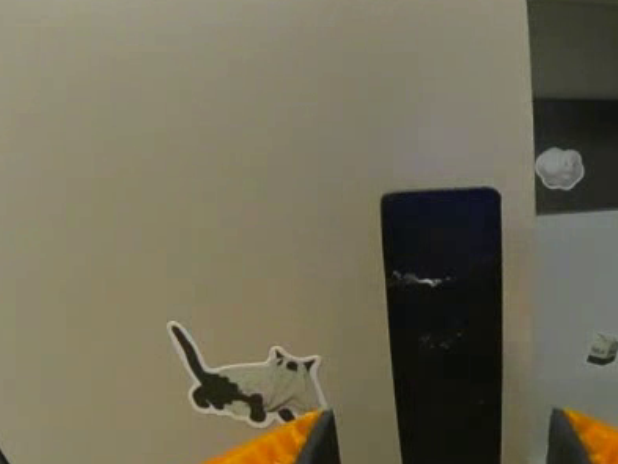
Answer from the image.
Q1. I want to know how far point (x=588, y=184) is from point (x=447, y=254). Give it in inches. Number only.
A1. 15.3

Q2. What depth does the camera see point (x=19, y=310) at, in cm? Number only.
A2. 17.7

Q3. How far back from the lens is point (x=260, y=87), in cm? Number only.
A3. 15.0

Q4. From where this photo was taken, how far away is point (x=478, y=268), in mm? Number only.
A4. 115

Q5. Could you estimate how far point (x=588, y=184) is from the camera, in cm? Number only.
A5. 42.3

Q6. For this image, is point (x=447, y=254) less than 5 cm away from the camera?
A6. No.

